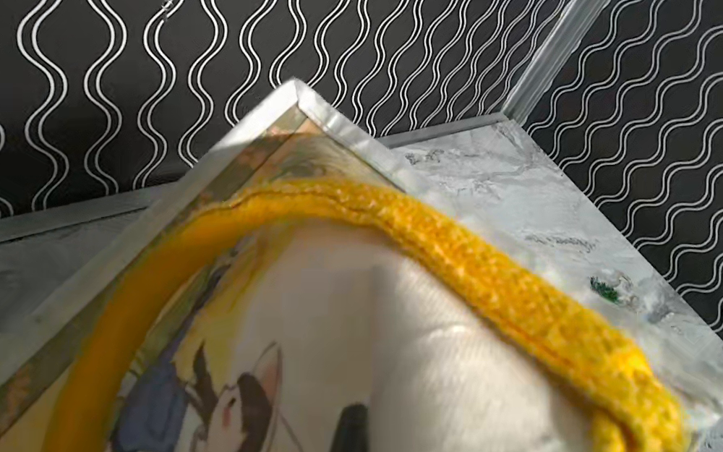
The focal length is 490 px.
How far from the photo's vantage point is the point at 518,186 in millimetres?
686

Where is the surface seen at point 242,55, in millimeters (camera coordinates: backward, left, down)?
(-439, 110, -150)

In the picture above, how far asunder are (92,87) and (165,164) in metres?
0.113

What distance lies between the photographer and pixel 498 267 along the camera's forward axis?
99 mm

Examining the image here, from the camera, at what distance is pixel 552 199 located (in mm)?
696

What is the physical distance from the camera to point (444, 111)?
726 mm

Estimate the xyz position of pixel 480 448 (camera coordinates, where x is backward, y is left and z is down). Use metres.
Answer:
(-0.080, -0.019, 0.031)

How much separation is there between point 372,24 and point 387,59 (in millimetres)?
65

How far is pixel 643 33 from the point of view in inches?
25.92

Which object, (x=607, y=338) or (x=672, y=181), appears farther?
(x=672, y=181)

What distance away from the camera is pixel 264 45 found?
0.446 m

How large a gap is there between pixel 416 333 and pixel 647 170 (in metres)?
0.744

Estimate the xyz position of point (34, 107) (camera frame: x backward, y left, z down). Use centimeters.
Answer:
(-37.0, 24.7, -8.6)

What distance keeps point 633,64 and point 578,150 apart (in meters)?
0.155

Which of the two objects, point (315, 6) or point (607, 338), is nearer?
point (607, 338)

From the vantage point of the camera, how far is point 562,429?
8.4cm

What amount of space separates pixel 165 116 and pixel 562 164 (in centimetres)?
64.1

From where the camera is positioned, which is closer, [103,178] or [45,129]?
[45,129]

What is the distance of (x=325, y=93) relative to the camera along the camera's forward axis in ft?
1.787

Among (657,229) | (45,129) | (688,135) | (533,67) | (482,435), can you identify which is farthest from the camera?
(533,67)

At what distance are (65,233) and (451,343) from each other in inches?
16.27

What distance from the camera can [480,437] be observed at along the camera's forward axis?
0.081 metres

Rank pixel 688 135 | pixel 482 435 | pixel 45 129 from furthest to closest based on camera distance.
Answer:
pixel 688 135 > pixel 45 129 > pixel 482 435
